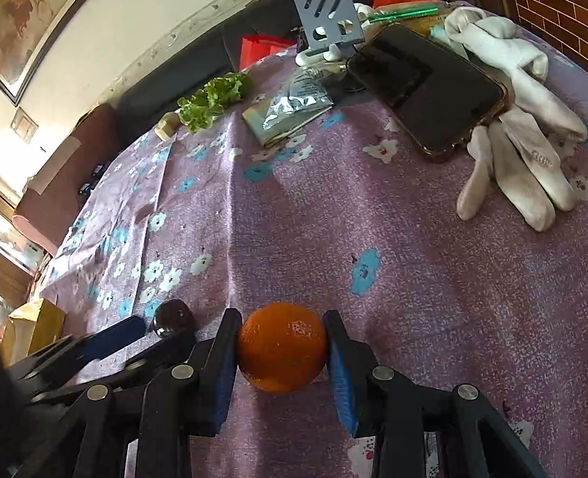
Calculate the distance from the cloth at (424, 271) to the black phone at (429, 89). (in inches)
5.4in.

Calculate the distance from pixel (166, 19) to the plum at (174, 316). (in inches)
66.6in.

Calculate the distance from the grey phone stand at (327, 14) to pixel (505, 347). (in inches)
11.2in.

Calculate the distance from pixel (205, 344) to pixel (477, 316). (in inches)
4.4in.

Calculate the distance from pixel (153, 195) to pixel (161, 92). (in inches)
50.5in.

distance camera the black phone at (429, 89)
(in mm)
171mm.

